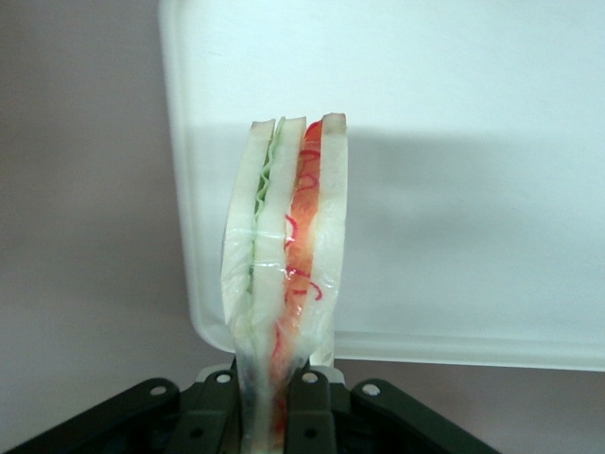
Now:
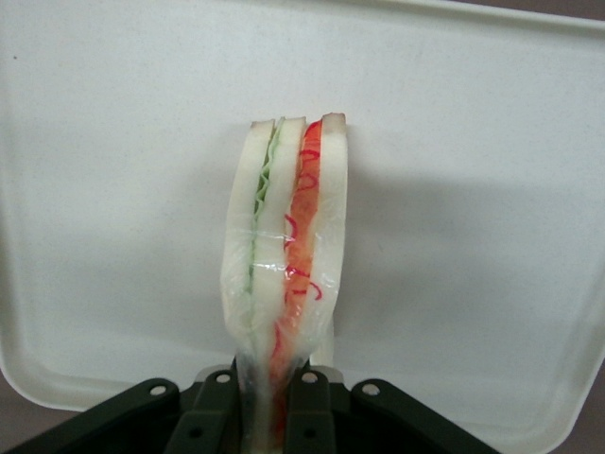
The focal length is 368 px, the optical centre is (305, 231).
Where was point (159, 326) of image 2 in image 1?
hidden
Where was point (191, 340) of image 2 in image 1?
[351, 288]
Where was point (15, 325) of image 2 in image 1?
[200, 286]
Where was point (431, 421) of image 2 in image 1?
on the gripper
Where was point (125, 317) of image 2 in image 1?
hidden
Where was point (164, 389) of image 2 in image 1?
on the gripper
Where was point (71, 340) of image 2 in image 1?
hidden
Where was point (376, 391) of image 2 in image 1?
on the gripper
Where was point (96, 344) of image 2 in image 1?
hidden
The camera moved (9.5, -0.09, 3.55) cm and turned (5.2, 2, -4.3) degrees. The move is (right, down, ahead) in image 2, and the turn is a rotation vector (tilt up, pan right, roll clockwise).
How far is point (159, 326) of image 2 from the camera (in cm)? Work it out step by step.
In image 1: hidden, so can't triangulate
Depth by eye ≈ 23.6 cm
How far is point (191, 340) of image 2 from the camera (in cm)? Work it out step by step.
In image 1: (351, 288)
Lens distortion: small
Corrected for the turn = (351, 288) rotated by (-5.2, -2, 4.3) degrees = (333, 325)
Parallax in x = 333 - 191 = 142 px
Pixels from centre = 333 - 305 = 28 px
Depth = (focal length * move right - pixels from centre * move ahead) / parallax = (368 * 9.5 - 28 * 3.55) / 142 = (3496 - 99.4) / 142 = 3396.6 / 142 = 23.9 cm
